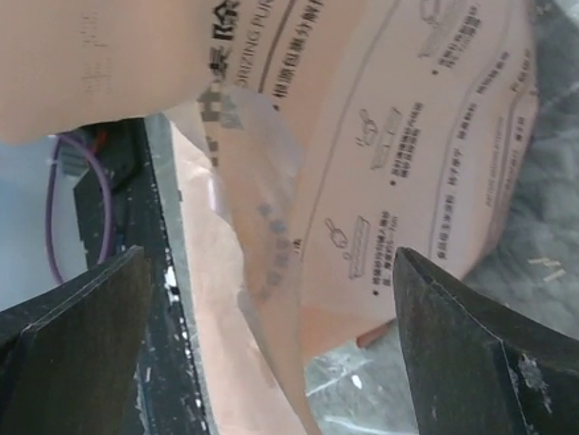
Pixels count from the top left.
Operator: Please tell me the depth of the spot at (x=300, y=109) as seen from the camera.
(A) 0.170 m
(B) 0.098 m
Robot: (A)
Operator: ok so the spot at (x=492, y=286) and the spot at (x=382, y=105), which one is further away from the camera in this shot
(A) the spot at (x=382, y=105)
(B) the spot at (x=492, y=286)
Robot: (B)
Operator: Looking at this photo, what's the depth of the spot at (x=48, y=0)?
(A) 0.214 m
(B) 0.310 m
(C) 0.148 m
(D) 0.102 m
Robot: (D)
Operator: Which is at less depth: the spot at (x=4, y=163) or the spot at (x=160, y=181)?
(A) the spot at (x=160, y=181)
(B) the spot at (x=4, y=163)
Robot: (A)
Operator: I'm wondering how far the spot at (x=390, y=138) is from the spot at (x=300, y=109).
(A) 0.067 m
(B) 0.042 m
Robot: (B)
Operator: The spot at (x=390, y=138) — depth?
(A) 0.092 m
(B) 0.195 m
(C) 0.134 m
(D) 0.283 m
Robot: (B)
